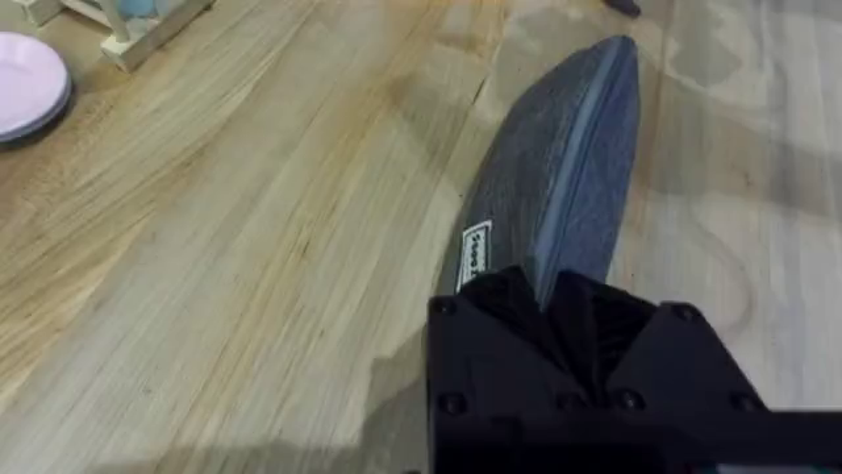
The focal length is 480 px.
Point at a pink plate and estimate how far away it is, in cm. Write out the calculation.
Position in the image: (26, 80)
Edges: (36, 38), (36, 137)
Apparent span = 137 - 38 = 99 px
True span: about 6.0 cm
Distance from the camera = focal length * true span / apparent span = 480 * 6.0 / 99 = 29.1 cm
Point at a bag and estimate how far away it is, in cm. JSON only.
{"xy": [566, 171], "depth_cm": 21.6}
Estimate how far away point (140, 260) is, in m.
0.25
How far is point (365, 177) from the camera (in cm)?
29.7
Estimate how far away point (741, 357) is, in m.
0.29
